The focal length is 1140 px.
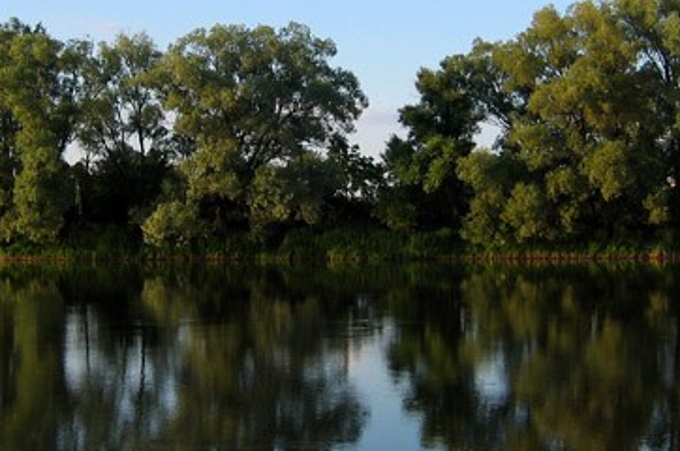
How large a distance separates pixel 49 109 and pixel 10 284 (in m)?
18.0

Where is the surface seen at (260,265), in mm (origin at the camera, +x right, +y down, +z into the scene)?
(-3543, 1796, 50311)

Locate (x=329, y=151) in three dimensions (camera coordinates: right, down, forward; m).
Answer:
(-0.52, -3.67, 56.66)

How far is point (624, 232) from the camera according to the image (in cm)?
5466

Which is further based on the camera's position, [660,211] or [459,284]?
[660,211]

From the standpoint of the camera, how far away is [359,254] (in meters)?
54.6

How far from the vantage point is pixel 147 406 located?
13.9 m

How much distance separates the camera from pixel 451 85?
5728cm

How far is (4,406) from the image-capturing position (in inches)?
548

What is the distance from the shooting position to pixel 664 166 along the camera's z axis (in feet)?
175

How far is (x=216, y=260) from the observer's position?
53897mm

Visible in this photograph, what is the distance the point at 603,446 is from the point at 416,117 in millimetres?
46278

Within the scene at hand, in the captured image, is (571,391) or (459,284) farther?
(459,284)

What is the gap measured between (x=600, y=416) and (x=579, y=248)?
41.6m

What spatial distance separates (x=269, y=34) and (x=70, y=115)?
33.9 feet

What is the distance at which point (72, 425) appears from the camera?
12.8m

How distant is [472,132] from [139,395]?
44.4 m

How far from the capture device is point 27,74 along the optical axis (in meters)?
53.2

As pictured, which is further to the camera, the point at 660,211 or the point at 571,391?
the point at 660,211

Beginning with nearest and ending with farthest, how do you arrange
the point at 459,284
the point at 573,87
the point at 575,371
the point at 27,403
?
1. the point at 27,403
2. the point at 575,371
3. the point at 459,284
4. the point at 573,87

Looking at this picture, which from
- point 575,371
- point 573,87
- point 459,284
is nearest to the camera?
point 575,371

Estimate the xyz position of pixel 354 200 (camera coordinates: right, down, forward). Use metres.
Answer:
(0.72, -1.30, 58.92)

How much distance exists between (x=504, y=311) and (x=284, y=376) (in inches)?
447
